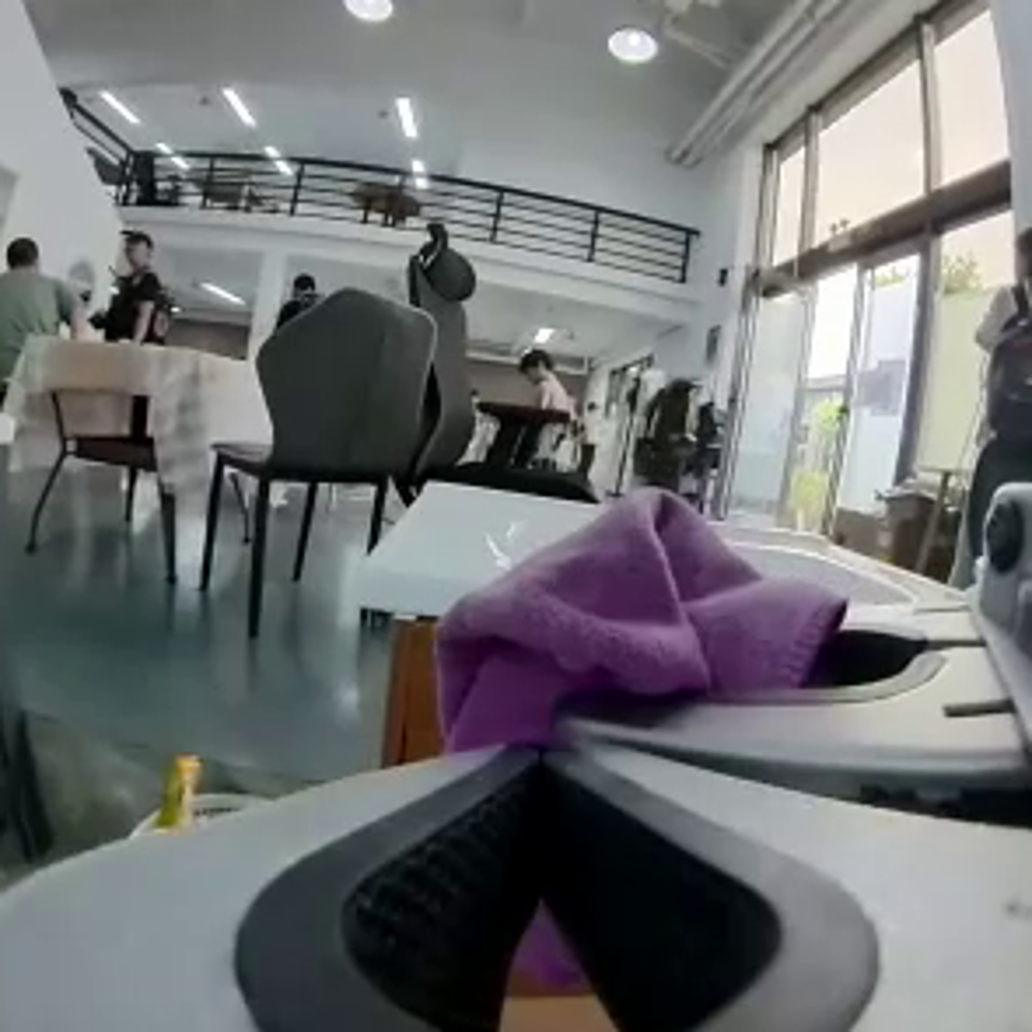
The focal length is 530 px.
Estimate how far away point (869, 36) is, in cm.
328.8
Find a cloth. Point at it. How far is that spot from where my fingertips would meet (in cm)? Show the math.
Where the fingertips would meet: at (575, 732), depth ~ 11.0 cm
Cloth: at (645, 603), depth ~ 11.8 cm
Forward = object depth - fingertip depth = 11.8 - 11.0 = 0.8 cm
Right of the fingertips ~ 1.6 cm
Down from the fingertips ~ -2.7 cm
Total distance = sqrt(forward**2 + right**2 + down**2) = sqrt(0.8**2 + 1.6**2 + (-2.7)**2) = 3.2 cm
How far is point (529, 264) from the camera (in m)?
6.093
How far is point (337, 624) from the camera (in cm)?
134.8
